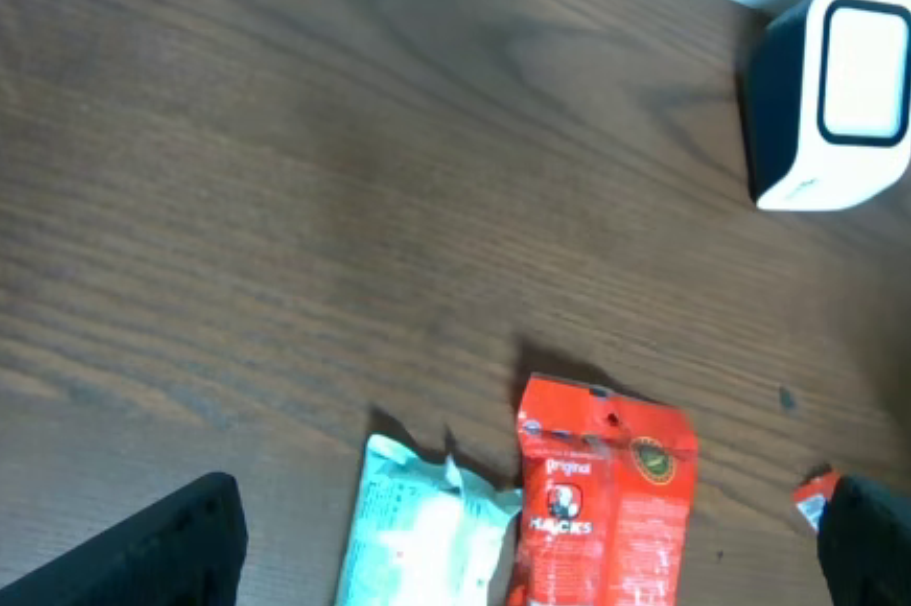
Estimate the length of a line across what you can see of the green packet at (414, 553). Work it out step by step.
Real span ≈ 6.7 cm
Opposite edges: (350, 540), (491, 570)
Span in pixels = sqrt((491 - 350)^2 + (570 - 540)^2) = 144 px
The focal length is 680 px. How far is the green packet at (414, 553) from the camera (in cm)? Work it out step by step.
Distance from the camera = focal length * real span / span in pixels = 680 * 6.7 / 144 = 31.6 cm
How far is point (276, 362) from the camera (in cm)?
33.7
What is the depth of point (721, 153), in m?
0.453
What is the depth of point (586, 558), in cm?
33.0
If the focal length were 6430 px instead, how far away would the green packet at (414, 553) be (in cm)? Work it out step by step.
Distance from the camera = focal length * real span / span in pixels = 6430 * 6.7 / 144 = 299.2 cm
